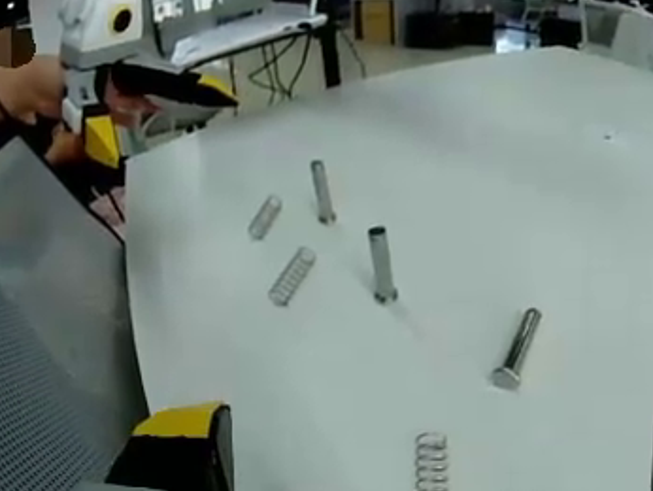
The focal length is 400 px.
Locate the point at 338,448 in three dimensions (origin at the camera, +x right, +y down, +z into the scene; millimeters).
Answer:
(1, 109, 198)

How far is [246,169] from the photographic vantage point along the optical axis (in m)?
0.51

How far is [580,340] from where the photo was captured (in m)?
0.21

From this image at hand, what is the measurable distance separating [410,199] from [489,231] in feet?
0.30

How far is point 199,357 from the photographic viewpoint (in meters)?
0.27

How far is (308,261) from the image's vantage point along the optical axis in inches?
12.98

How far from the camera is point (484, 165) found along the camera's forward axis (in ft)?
1.37

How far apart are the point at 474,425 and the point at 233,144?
53.0 centimetres

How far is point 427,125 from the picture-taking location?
533 mm

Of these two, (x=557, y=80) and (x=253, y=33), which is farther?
(x=557, y=80)

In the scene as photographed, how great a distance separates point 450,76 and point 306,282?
631mm

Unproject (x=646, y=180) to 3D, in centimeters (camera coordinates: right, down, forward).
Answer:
(35.3, -7.5, 34.0)

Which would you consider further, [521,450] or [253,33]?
[253,33]

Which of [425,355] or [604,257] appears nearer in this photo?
[425,355]

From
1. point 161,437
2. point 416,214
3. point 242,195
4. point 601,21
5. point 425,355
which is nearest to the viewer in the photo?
point 161,437

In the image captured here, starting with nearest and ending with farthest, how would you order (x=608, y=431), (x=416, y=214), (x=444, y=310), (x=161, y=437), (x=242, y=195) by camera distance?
(x=161, y=437) → (x=608, y=431) → (x=444, y=310) → (x=416, y=214) → (x=242, y=195)

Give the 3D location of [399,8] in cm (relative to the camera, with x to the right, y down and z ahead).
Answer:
(77.7, -307.4, 450.0)

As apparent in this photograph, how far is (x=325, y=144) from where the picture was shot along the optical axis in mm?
532

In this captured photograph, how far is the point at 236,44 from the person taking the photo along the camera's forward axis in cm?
56.3

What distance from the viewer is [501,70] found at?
0.76 meters

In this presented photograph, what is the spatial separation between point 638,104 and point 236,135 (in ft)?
2.39

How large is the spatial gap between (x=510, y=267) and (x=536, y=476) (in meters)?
0.17

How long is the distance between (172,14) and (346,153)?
17.929ft
